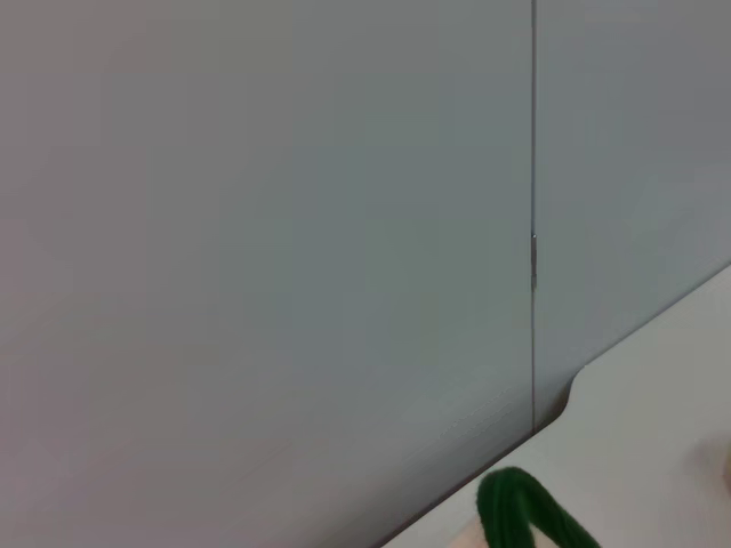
The camera is separated from the spot at [112, 179] by 0.30 m.
The camera is separated from the spot at [31, 267] by 0.29 m.
The camera is separated from the spot at [423, 45] by 0.36 m.
The camera is separated from the spot at [442, 57] by 0.37 m.
